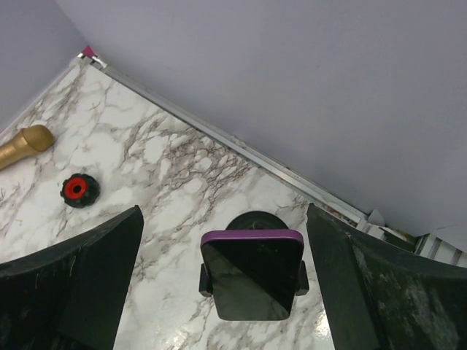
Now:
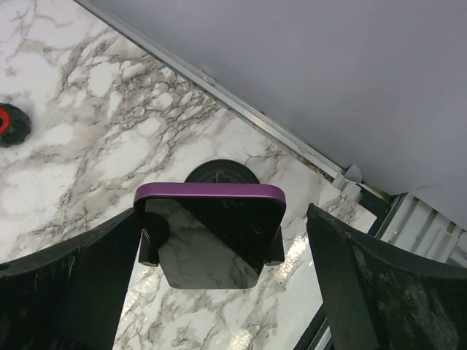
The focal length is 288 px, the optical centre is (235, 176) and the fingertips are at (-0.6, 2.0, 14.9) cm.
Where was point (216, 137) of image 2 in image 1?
[249, 192]
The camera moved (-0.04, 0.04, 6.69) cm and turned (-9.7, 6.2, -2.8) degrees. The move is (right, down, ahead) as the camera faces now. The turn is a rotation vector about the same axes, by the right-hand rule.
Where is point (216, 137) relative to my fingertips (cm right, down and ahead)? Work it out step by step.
Same point in image 1: (249, 192)
Lens distortion: small
Without the rotation = (249, 192) rotated by (9.7, -6.2, 2.8) degrees = (218, 143)
Shift in y = 143 − 137 = 6 px, too small to triangulate
Estimated depth ≈ 40.4 cm
Right of the camera = (x − centre x) × depth / focal length = (216 − 235) × 40.4 / 288 = -2.7 cm
Down from the camera = (y − centre y) × depth / focal length = (137 − 176) × 40.4 / 288 = -5.5 cm
From the fingertips = (right, down, depth) − fingertips = (-2.7, -5.5, 40.4) − (-0.6, 2.0, 14.9) = (-2.1, -7.5, 25.5) cm
Is that point where the fingertips would close? no
